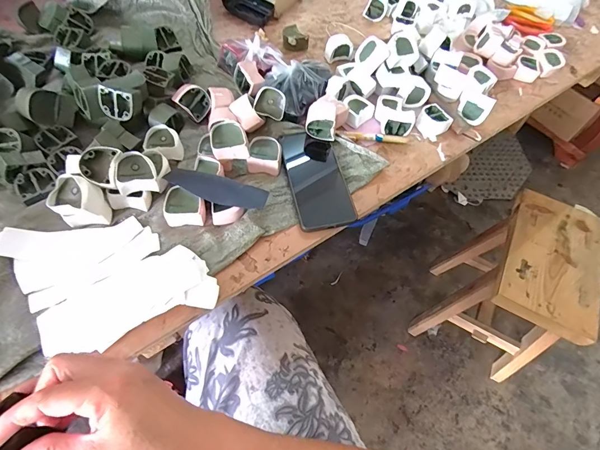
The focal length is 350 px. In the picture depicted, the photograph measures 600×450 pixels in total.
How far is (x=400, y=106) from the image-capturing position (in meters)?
0.566

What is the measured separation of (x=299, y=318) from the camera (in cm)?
111.1

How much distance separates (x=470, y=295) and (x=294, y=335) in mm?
521

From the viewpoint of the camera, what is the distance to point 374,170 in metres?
0.496

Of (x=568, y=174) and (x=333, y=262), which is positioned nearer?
(x=333, y=262)

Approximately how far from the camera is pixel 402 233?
127.6 centimetres

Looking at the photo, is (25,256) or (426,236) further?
(426,236)

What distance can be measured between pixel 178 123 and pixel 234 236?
207 millimetres

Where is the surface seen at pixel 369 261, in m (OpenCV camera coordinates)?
(0.246, 0.130, 1.228)

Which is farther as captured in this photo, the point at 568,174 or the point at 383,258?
the point at 568,174

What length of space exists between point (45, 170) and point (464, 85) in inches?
25.37

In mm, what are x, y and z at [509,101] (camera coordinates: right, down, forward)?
(376, -222, 624)

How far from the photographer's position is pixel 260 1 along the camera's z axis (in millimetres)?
716

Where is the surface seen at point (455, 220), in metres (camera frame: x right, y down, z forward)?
(0.596, -0.018, 1.333)

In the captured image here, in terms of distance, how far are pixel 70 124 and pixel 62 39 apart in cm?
19.4

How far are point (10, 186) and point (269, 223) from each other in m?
0.346

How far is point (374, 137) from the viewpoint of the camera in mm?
543

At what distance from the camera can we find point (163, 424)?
0.242m

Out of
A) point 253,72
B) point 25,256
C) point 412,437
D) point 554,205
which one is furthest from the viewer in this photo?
point 412,437

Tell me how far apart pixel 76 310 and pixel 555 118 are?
171.0cm

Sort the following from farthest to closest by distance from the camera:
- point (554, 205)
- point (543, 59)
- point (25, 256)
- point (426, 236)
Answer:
point (426, 236)
point (554, 205)
point (543, 59)
point (25, 256)

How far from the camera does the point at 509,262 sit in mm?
749

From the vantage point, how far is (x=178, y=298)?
0.382 meters
